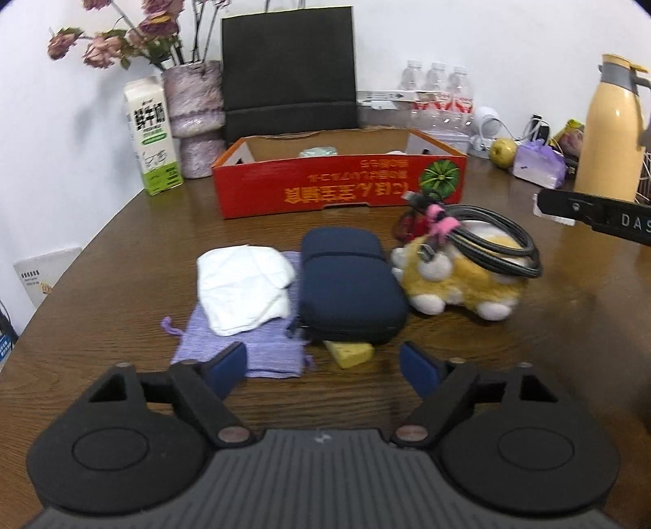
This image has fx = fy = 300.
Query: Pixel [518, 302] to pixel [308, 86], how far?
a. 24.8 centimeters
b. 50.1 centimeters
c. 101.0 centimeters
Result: b.
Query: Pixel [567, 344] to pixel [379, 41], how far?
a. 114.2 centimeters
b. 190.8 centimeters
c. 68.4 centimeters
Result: c.
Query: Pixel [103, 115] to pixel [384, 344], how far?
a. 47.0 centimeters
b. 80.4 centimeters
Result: b.
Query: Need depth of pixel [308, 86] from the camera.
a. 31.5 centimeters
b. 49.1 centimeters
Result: b.
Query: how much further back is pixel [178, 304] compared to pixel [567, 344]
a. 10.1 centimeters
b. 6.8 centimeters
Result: b.
